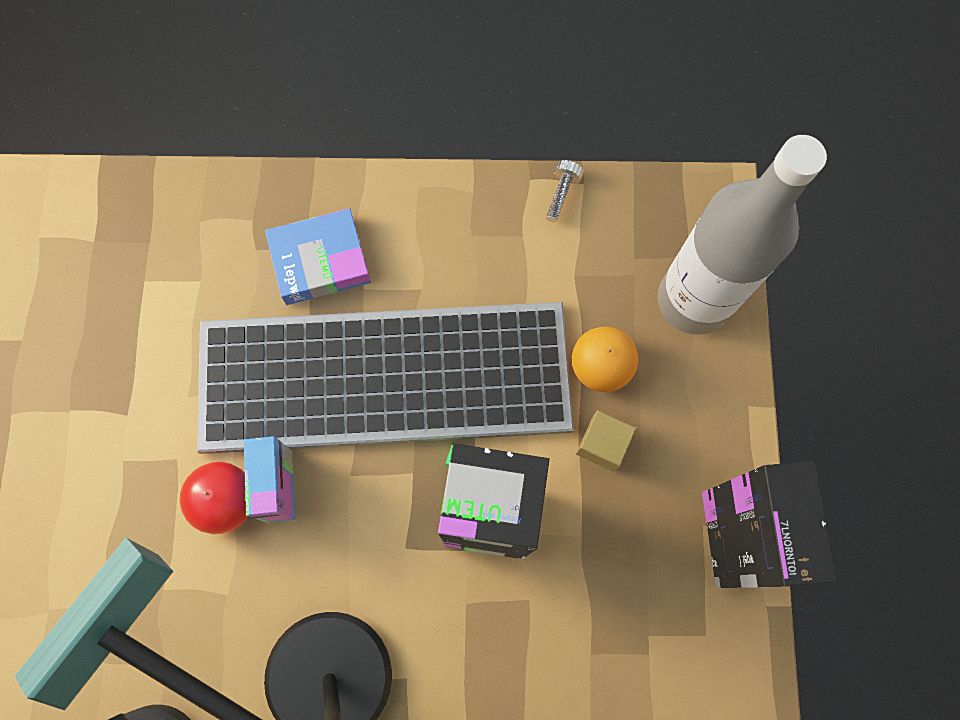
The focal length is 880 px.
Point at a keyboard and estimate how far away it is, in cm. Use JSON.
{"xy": [384, 377], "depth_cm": 84.9}
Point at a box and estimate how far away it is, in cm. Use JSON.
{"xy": [769, 528], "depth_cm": 65.8}
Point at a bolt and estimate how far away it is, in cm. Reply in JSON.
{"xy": [566, 178], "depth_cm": 89.9}
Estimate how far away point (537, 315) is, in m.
0.87
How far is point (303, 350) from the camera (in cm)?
85.5
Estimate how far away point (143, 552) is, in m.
0.49
